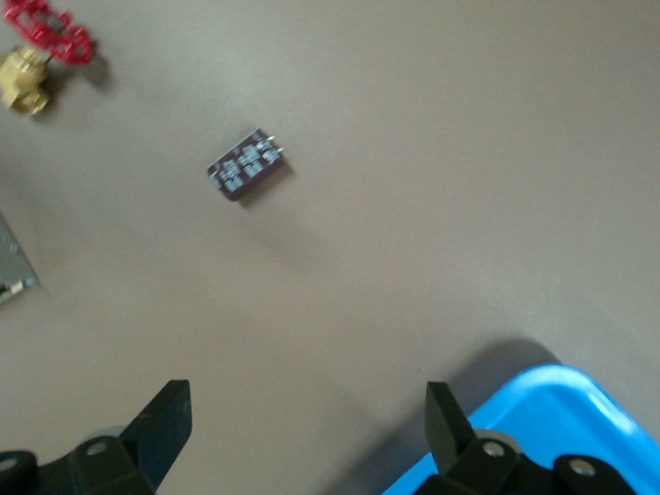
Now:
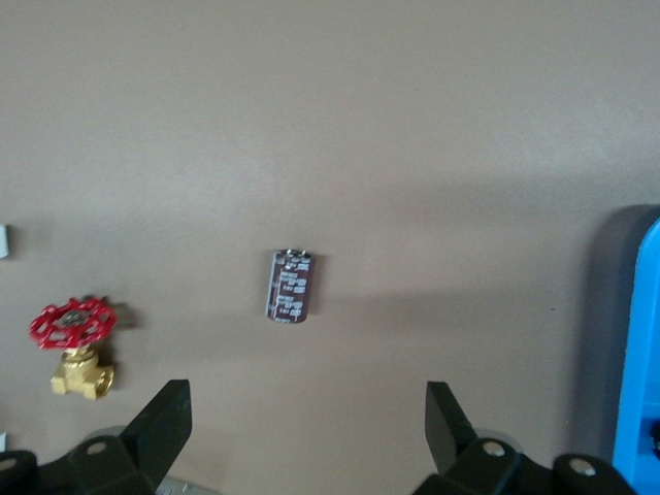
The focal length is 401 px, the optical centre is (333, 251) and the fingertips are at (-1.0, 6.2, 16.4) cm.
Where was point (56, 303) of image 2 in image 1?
[52, 2]
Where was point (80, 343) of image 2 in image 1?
[40, 47]
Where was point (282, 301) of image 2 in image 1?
[228, 167]
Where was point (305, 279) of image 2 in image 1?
[262, 168]
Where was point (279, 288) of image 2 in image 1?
[236, 155]
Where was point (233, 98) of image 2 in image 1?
out of view
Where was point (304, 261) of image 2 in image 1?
[274, 153]
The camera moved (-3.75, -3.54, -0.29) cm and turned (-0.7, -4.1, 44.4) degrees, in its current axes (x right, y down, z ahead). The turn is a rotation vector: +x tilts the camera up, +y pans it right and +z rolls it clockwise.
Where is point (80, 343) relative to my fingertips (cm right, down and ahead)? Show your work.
Same point in image 1: (40, 47)
Lens distortion: small
Without the rotation = (40, 47) rotated by (0.7, 4.1, -44.4) degrees = (23, 293)
Parallax in x = 23 - 80 = -57 px
Pixels from centre = 23 - 333 = -310 px
Depth = (focal length * move right - pixels from centre * move ahead) / parallax = (401 * (-3.75) - (-310) * (-0.29)) / (-57) = (-1503.75 - 89.9) / (-57) = -1593.65 / (-57) = 28.0 cm
Right of the camera ~ -17.9 cm
Down from the camera ~ 6.5 cm
Offset = (right, down, depth) - fingertips = (-17.9, 6.5, 28.0) - (-1.0, 6.2, 16.4) = (-16.9, 0.3, 11.6) cm
Would closing now pinch that exact spot? no
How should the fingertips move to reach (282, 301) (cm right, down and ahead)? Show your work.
Same point in image 1: (228, 167)
Lens distortion: small
Without the rotation = (228, 167) rotated by (0.7, 4.1, -44.4) degrees = (226, 249)
Parallax in x = 226 - 282 = -56 px
Pixels from centre = 226 - 333 = -107 px
Depth = (focal length * move right - pixels from centre * move ahead) / parallax = (401 * (-3.75) - (-107) * (-0.29)) / (-56) = (-1503.75 - 31.03) / (-56) = -1534.78 / (-56) = 27.4 cm
Right of the camera = (x - centre x) * depth / focal length = (282 - 333) * 27.4 / 401 = -3.5 cm
Down from the camera = (y - centre y) * depth / focal length = (301 - 251) * 27.4 / 401 = 3.4 cm
Offset = (right, down, depth) - fingertips = (-3.5, 3.4, 27.4) - (-1.0, 6.2, 16.4) = (-2.5, -2.8, 11.0) cm
Would closing now pinch that exact spot? no
